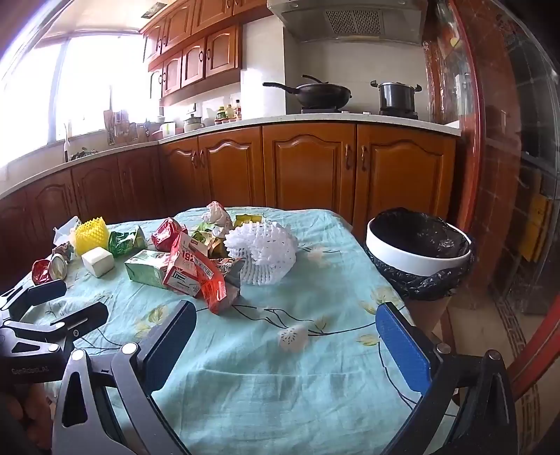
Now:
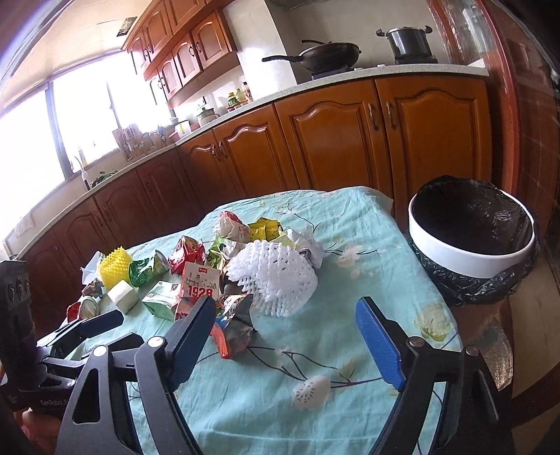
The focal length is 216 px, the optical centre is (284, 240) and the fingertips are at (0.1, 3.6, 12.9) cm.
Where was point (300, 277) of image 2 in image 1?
[286, 252]
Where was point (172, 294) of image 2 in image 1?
[157, 260]
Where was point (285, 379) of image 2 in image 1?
[270, 326]
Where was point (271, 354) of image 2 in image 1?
[254, 311]
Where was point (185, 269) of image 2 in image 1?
[181, 237]
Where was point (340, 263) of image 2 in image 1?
[309, 257]
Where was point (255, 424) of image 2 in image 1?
[246, 362]
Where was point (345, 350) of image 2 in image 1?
[317, 310]
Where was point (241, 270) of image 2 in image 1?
[239, 238]
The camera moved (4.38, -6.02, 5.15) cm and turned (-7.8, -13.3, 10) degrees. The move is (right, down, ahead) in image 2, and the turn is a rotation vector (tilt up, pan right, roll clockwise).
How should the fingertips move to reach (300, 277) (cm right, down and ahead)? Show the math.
Same point in image 1: (286, 252)
Lens distortion: small
With the camera's turn undone = (286, 252) rotated by (7.8, 13.3, -10) degrees = (337, 217)
Disparity in y = 217 - 277 = -60 px
Pixels from centre = 217 - 240 = -23 px
Depth = (focal length * move down - pixels from centre * move ahead) / disparity = (216 * (-6.02) - (-23) * 5.15) / (-60) = (-1300.32 - (-118.45)) / (-60) = -1181.87 / (-60) = 19.7 cm
Right of the camera = (x - centre x) * depth / focal length = (300 - 284) * 19.7 / 216 = 1.5 cm
Down from the camera = (y - centre y) * depth / focal length = (277 - 240) * 19.7 / 216 = 3.4 cm
From the fingertips = (right, down, depth) - fingertips = (1.5, 3.4, 19.7) - (0.1, 3.6, 12.9) = (1.4, -0.2, 6.8) cm
If I closed now, would that point be between the fingertips? no
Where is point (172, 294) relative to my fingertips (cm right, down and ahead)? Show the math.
Same point in image 1: (157, 260)
Lens distortion: significant, but it mostly cancels in the depth
With the camera's turn undone = (157, 260) rotated by (7.8, 13.3, -10) degrees = (220, 245)
Disparity in y = 245 - 294 = -49 px
Pixels from centre = 245 - 240 = 5 px
Depth = (focal length * move down - pixels from centre * move ahead) / disparity = (216 * (-6.02) - 5 * 5.15) / (-49) = (-1300.32 - 25.75) / (-49) = -1326.07 / (-49) = 27.1 cm
Right of the camera ≈ -16.0 cm
Down from the camera ≈ 7.7 cm
From the fingertips = (right, down, depth) - fingertips = (-16.0, 7.7, 27.1) - (0.1, 3.6, 12.9) = (-16.1, 4.1, 14.2) cm
If I closed now, would that point be between the fingertips? no
